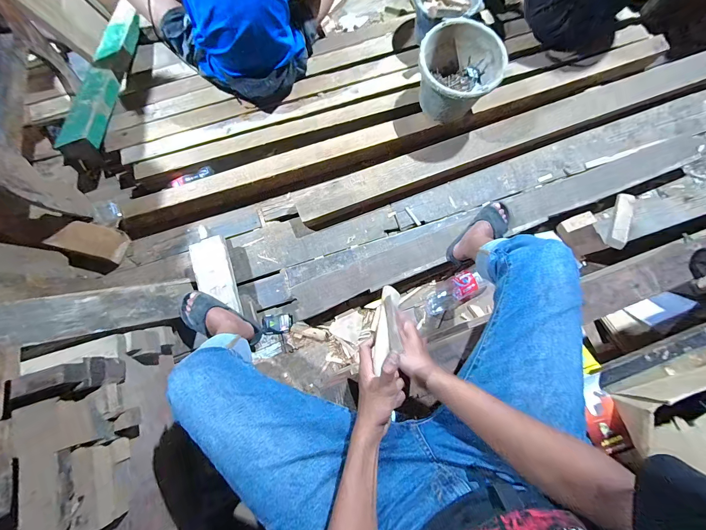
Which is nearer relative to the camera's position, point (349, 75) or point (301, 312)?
point (301, 312)

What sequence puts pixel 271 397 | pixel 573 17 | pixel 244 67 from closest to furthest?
pixel 271 397
pixel 244 67
pixel 573 17

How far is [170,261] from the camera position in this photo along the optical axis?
3.664ft

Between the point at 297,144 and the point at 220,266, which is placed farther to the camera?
the point at 297,144

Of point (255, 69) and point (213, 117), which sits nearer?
point (255, 69)

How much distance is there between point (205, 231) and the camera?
1.046m

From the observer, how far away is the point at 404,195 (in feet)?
3.870

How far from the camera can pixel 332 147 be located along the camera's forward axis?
1.146m

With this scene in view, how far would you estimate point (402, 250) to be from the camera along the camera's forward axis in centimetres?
104.8

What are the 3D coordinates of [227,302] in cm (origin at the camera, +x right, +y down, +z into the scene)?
(-40.5, 12.2, 98.5)

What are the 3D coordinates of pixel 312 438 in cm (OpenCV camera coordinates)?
(-6.1, 26.2, 46.1)

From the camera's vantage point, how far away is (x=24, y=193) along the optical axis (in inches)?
34.20

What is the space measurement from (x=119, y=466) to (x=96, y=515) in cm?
6.9

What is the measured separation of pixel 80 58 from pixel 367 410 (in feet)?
5.593

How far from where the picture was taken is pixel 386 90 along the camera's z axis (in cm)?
117.3

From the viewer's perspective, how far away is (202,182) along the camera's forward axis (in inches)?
42.18

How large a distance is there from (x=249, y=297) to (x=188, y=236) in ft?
1.197

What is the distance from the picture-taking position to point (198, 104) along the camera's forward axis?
3.661 ft

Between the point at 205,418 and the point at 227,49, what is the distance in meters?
1.017

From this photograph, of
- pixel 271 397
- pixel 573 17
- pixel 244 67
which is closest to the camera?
pixel 271 397

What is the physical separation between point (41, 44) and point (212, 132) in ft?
1.751

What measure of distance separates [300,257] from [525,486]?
0.907 metres

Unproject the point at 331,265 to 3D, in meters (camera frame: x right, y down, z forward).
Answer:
(-0.081, 0.001, 1.124)
